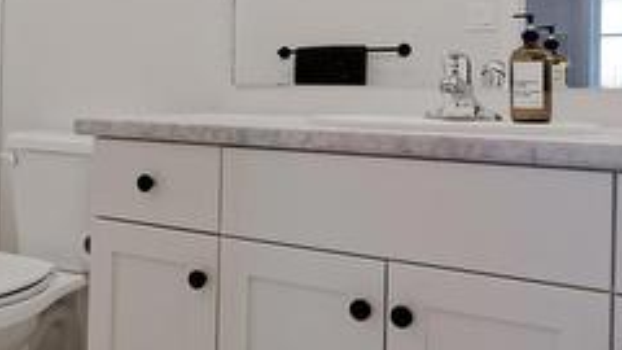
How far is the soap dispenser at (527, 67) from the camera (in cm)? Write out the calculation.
Opposite edges: (531, 23), (529, 123)
Real span: about 19.2 cm
Span in the image = sqrt((531 - 529)^2 + (123 - 23)^2) = 100 px
Focal length: about 690 px
Depth = focal length * real span / span in the image = 690 * 19.2 / 100 = 132.5 cm
